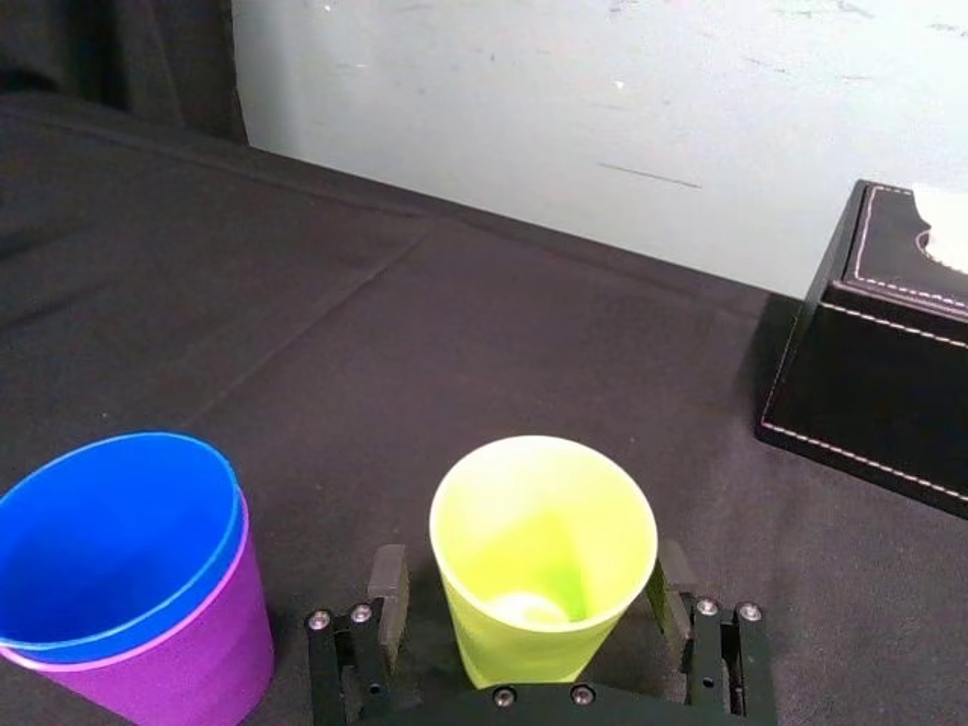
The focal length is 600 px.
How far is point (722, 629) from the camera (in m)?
0.149
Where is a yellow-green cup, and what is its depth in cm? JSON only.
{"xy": [542, 530], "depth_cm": 20.7}
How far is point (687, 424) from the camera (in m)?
0.313
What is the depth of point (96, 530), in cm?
17.9
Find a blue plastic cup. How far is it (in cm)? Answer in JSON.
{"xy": [123, 533], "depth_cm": 18.6}
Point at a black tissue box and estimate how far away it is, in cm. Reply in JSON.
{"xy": [868, 397], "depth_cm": 26.1}
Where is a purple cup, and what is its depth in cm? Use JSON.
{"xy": [203, 673], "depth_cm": 16.2}
